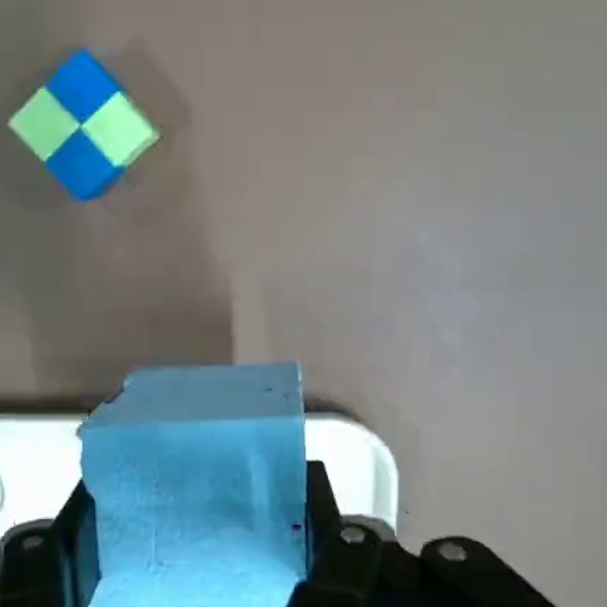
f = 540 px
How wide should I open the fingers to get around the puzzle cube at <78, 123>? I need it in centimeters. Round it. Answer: About 4 cm.
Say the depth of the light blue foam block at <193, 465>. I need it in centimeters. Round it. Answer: About 13 cm.
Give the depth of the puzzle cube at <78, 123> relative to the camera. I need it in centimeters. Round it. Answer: About 20 cm.
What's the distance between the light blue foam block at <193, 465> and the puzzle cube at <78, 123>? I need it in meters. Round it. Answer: About 0.14 m.
